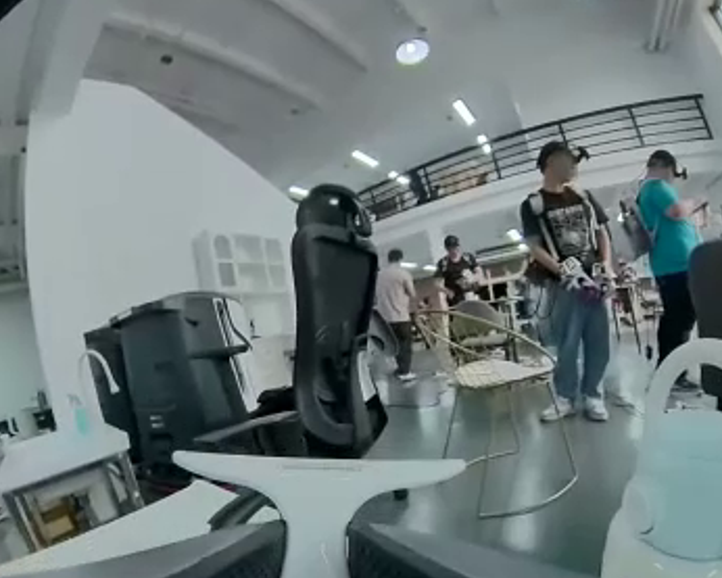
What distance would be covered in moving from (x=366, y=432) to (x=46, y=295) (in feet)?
5.854

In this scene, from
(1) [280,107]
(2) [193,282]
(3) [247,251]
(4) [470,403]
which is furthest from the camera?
(1) [280,107]

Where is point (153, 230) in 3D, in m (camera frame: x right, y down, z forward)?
(-1.755, -0.589, 2.450)

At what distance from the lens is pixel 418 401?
8.221ft

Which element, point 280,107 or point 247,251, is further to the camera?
point 280,107

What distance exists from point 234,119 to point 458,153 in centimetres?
444.3

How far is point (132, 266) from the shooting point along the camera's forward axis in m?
2.172

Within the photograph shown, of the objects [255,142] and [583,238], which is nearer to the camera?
[583,238]

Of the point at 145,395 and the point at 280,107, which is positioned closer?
the point at 145,395

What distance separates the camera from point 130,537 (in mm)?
293

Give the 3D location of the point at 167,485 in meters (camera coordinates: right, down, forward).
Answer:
(-0.988, 0.961, 1.210)

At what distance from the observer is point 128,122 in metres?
2.466

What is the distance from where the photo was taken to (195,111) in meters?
5.671

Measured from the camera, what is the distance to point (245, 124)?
21.137ft

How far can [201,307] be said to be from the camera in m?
1.498

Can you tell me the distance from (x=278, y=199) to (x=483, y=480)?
12.632ft

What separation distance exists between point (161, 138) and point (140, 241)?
1.196 metres

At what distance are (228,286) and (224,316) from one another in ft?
4.433

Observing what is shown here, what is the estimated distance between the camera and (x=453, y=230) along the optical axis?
19.041 ft

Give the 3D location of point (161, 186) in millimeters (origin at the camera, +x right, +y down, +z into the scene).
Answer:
(-1782, -1033, 2633)

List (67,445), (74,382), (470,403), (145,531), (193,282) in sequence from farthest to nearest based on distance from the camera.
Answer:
(193,282), (470,403), (74,382), (67,445), (145,531)

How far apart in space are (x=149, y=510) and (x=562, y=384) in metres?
2.090

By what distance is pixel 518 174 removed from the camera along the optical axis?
5.094 meters
